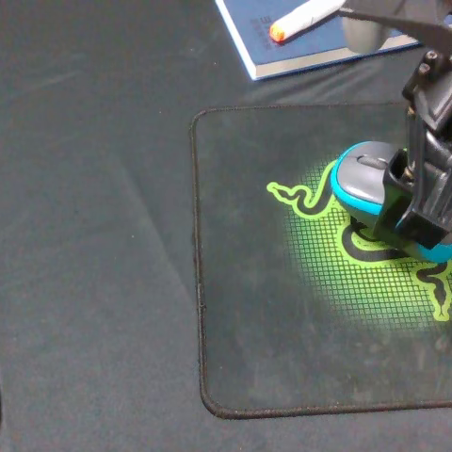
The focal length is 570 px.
**Question:** sideways and vertical correction to aim the gripper at the dark blue notebook located at <282, 52>? I need it in millimeters.
**Answer:** right by 58 / up by 24

**Question:** Could you estimate how far the white pen located at <306, 17> is from the fingertips of the gripper? I need it in millimeters. Number only.
**Answer:** 427

**Question:** how far till the fingertips are even with the dark blue notebook located at <282, 52>
I need it in millimeters. Number only.
**Answer:** 397

